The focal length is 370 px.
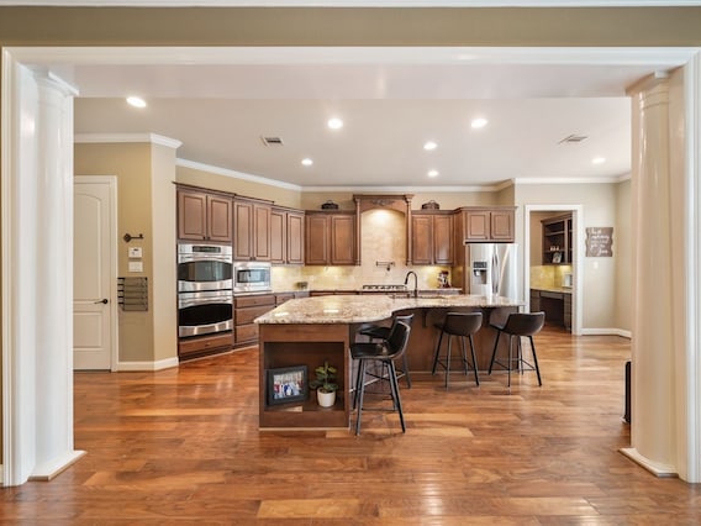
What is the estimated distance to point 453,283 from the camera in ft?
23.4

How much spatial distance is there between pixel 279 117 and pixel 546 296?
684 centimetres

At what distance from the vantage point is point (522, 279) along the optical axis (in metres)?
6.72

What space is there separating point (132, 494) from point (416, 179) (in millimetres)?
5960

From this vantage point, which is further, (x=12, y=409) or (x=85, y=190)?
(x=85, y=190)

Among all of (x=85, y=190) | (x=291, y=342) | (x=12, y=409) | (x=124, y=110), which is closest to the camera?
(x=12, y=409)

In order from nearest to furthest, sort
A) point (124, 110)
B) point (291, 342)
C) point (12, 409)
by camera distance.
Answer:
1. point (12, 409)
2. point (291, 342)
3. point (124, 110)

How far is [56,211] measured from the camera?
87.3 inches

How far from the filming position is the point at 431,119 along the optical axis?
3.92m

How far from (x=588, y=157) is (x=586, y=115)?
181cm

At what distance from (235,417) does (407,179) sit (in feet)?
16.4

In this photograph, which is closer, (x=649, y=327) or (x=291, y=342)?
(x=649, y=327)

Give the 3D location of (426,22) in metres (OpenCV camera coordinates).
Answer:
(0.43, -1.38, 2.11)

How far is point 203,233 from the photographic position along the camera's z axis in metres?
5.00

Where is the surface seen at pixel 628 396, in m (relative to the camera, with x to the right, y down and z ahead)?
(2.26, 1.09, 3.02)

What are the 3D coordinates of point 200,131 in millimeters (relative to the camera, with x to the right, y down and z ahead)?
(-1746, -1527, 4205)

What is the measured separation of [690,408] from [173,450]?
324 cm

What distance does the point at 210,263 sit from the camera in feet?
16.5

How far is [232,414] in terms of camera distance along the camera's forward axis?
3.09 m

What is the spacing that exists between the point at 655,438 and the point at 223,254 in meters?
4.88

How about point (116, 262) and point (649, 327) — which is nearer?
point (649, 327)

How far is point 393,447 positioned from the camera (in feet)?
8.28

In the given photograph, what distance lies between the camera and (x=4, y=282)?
6.73ft
